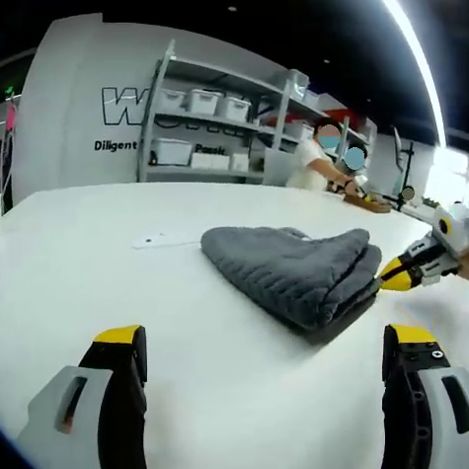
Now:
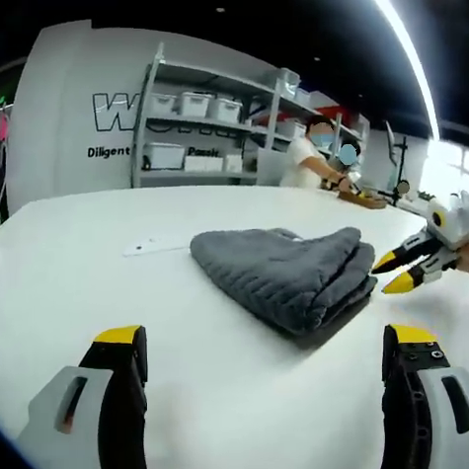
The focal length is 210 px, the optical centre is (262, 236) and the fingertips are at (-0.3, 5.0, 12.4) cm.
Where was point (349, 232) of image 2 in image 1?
[359, 234]
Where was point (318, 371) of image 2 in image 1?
[326, 367]
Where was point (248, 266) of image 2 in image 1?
[260, 262]
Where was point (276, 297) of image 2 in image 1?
[290, 293]
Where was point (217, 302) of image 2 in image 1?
[229, 297]
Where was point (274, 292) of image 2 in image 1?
[288, 288]
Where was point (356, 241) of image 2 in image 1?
[365, 242]
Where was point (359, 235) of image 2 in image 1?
[368, 237]
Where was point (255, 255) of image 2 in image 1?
[266, 252]
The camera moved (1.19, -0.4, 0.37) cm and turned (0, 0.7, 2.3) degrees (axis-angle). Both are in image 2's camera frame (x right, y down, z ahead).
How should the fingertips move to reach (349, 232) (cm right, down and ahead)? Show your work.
Same point in image 1: (359, 234)
Lens distortion: small
With the camera's turn undone = (359, 234) rotated by (0, -0.7, -2.3) degrees = (356, 230)
Disparity in x = 356 - 349 = 7 px, too small to triangulate
Estimated depth: about 26.1 cm
Right of the camera: about 11.5 cm
Down from the camera: about -0.5 cm
From the fingertips = (right, down, depth) - fingertips = (11.5, -0.5, 26.1) - (-0.3, 5.0, 12.4) = (11.8, -5.5, 13.7) cm
Between the fingers? no
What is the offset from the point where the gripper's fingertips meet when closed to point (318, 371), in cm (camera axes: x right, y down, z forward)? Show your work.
Same point in image 1: (326, 367)
Lens distortion: too large to triangulate
Estimated depth: about 15.5 cm
Right of the camera: about 5.0 cm
Down from the camera: about 12.1 cm
From the fingertips = (right, down, depth) - fingertips = (5.0, 12.1, 15.5) - (-0.3, 5.0, 12.4) = (5.3, 7.1, 3.1) cm
Between the fingers? no
